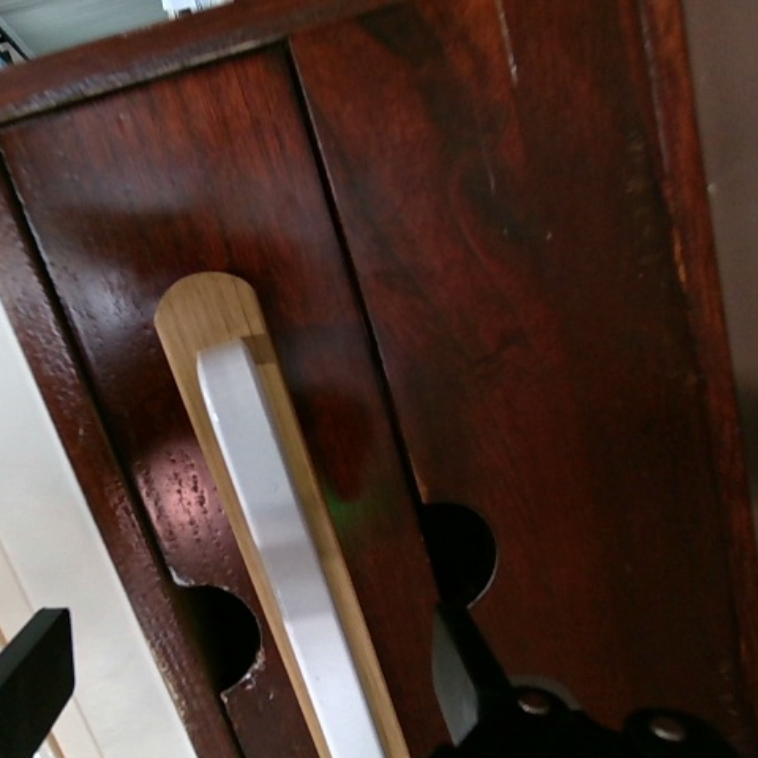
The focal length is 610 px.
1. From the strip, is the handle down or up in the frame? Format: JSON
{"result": "down"}
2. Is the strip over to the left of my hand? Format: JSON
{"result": true}
